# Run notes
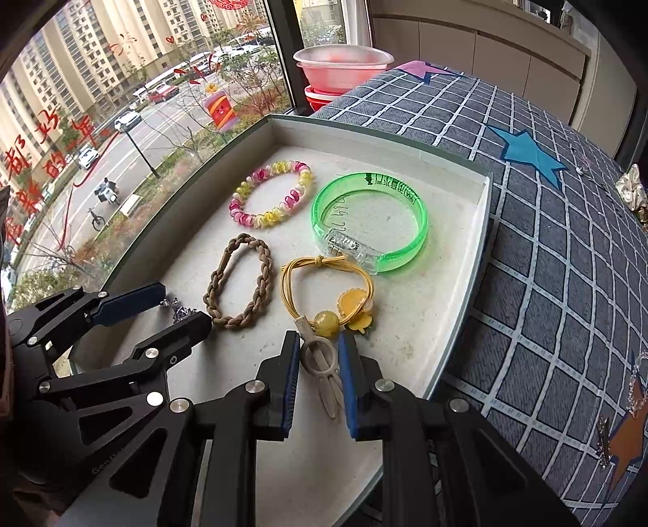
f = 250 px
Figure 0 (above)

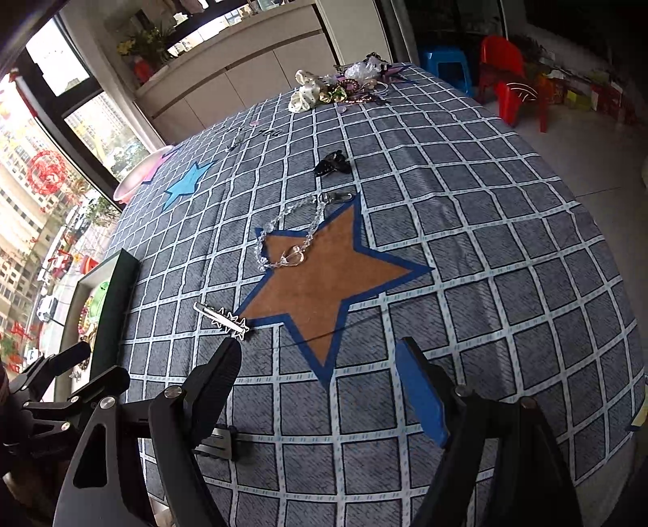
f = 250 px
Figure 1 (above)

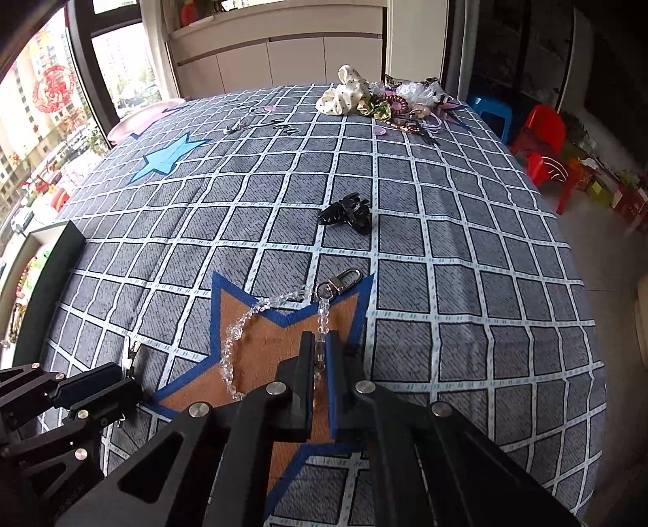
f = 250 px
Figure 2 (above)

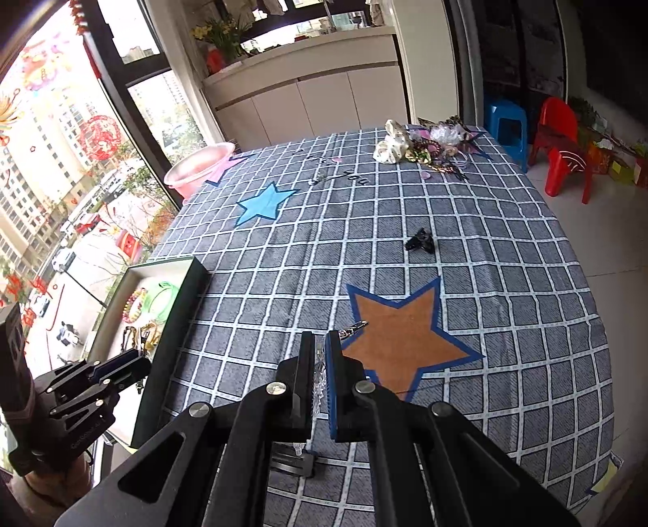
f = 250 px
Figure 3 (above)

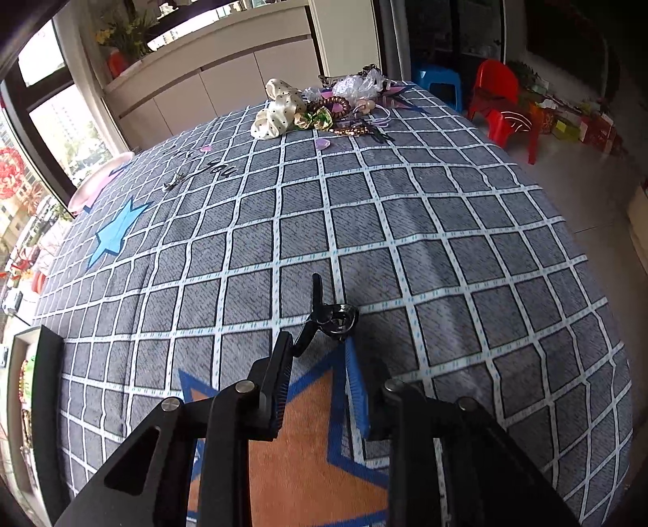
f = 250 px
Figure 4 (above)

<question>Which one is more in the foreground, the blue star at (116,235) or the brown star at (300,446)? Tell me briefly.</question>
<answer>the brown star</answer>
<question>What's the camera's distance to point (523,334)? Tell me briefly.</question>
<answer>About 110 millimetres.</answer>
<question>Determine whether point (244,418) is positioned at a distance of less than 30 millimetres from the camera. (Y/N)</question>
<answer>N</answer>
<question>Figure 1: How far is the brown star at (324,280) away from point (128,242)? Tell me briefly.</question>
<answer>My estimate is 405 millimetres.</answer>
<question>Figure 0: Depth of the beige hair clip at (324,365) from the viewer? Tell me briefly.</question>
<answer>About 122 millimetres.</answer>
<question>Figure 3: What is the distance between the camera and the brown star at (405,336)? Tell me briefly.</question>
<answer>Looks like 228 millimetres.</answer>
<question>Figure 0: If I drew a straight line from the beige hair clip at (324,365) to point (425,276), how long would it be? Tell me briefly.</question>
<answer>The distance is about 79 millimetres.</answer>
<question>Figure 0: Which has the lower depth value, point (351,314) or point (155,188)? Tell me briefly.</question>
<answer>Point (351,314), it seems.</answer>
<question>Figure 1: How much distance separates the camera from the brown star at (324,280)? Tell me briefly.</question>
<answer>I'd say 186 millimetres.</answer>
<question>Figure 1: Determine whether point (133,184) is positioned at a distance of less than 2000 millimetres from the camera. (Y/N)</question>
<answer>Y</answer>
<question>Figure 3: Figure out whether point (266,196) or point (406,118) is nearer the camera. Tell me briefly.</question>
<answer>Point (266,196) is closer.</answer>
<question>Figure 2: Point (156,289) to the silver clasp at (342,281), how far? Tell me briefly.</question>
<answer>Around 138 millimetres, point to point.</answer>
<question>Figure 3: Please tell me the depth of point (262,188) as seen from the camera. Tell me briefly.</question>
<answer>The depth is 479 millimetres.</answer>
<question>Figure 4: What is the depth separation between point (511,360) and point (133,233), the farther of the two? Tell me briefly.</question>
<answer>The gap is 127 millimetres.</answer>
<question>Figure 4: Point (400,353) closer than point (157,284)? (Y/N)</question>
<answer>Y</answer>
